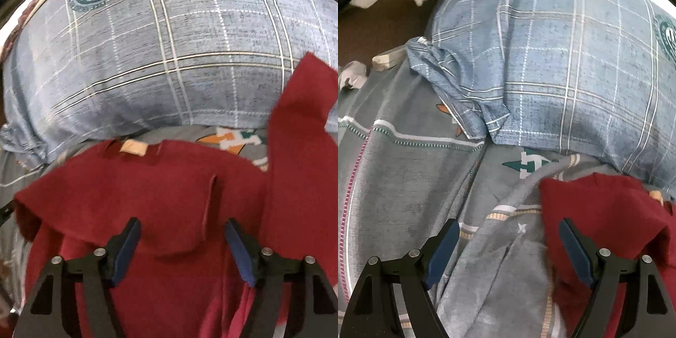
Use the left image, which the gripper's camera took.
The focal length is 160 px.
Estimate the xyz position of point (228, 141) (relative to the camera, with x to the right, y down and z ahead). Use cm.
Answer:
(6.8, -3.3, 17.5)

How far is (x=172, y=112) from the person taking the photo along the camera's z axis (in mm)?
236

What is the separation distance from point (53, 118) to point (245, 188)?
40.6 centimetres

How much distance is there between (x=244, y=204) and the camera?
0.363 feet

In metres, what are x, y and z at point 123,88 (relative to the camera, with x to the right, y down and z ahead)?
(-0.076, -0.131, 0.229)

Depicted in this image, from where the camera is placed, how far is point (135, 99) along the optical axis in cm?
24.0

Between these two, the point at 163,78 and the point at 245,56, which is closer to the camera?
the point at 245,56

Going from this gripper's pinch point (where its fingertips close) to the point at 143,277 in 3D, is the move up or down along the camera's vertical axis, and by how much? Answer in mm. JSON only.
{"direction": "down", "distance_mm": 36}

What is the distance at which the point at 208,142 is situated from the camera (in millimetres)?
184

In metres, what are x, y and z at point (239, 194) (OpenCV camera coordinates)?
(0.056, 0.020, 0.116)

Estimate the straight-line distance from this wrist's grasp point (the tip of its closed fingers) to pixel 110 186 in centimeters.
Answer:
7.5

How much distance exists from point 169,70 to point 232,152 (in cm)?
14.6

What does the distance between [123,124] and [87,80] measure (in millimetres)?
114

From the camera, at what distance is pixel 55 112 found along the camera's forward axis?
0.929 ft

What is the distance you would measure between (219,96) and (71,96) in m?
0.274

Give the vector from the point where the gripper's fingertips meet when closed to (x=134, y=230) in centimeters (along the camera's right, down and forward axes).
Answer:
(-3.3, -0.5, -3.3)

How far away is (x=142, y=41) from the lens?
0.178 meters

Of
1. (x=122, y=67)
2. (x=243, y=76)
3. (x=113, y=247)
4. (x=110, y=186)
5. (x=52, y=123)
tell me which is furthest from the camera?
(x=52, y=123)

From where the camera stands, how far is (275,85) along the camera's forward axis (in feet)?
0.537

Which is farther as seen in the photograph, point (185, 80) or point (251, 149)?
point (185, 80)

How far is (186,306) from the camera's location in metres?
0.073

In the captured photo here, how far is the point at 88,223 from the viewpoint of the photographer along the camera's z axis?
0.129 metres

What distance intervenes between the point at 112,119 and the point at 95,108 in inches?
1.65

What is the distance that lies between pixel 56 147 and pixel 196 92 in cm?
34.6

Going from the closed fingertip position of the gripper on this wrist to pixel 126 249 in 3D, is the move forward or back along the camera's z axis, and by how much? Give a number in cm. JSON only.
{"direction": "back", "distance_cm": 5.0}

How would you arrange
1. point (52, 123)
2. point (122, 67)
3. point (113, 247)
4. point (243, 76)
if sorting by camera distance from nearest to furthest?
point (113, 247) < point (243, 76) < point (122, 67) < point (52, 123)

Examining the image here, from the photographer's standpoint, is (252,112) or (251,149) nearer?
(251,149)
